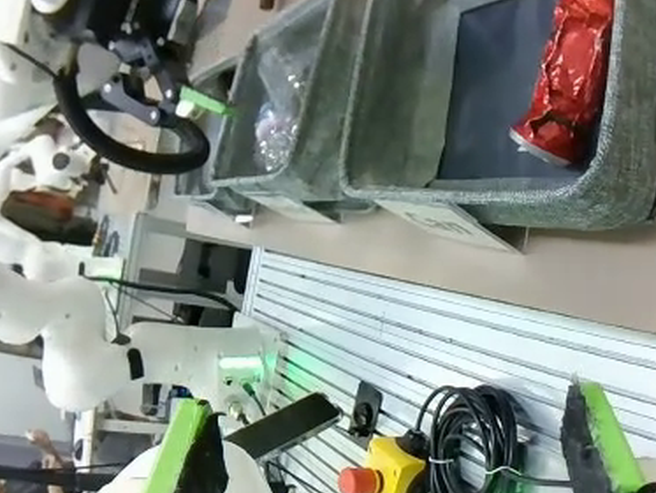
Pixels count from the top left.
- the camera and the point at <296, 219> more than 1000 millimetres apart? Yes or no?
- no
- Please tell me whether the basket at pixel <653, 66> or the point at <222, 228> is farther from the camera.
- The point at <222, 228> is further.
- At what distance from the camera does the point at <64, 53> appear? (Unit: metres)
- Maybe 0.453 metres.
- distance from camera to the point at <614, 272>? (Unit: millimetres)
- Maybe 399 millimetres.
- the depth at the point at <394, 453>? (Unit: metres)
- Looks like 0.722 metres.
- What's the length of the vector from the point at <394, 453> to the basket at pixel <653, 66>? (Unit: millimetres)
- approx 532 millimetres
